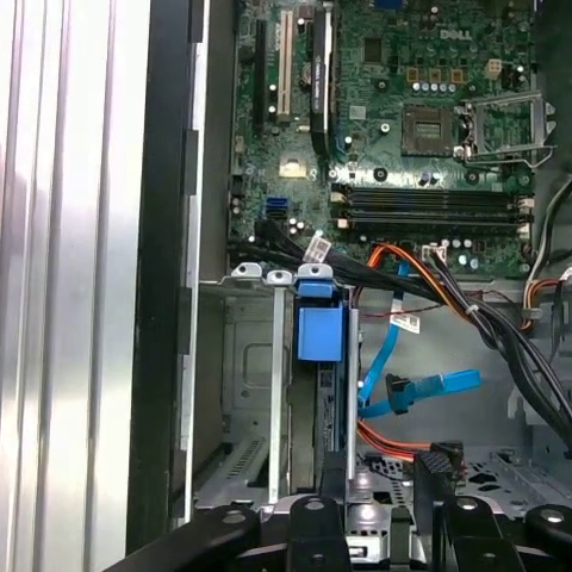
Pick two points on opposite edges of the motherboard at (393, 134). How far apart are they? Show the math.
Actual span ≈ 24.4 cm
Endpoints: (234, 127), (542, 141)
Apparent span = √((542 − 234)² + (141 − 127)²) = 308 px
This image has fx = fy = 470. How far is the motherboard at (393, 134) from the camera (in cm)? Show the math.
Distance from the camera = focal length × actual span / apparent span = 470 × 24.4 / 308 = 37.2 cm
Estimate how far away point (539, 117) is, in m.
0.365
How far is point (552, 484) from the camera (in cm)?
32.5
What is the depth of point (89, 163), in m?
0.398
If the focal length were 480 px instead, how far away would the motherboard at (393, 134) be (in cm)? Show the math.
Distance from the camera = focal length × actual span / apparent span = 480 × 24.4 / 308 = 38.0 cm
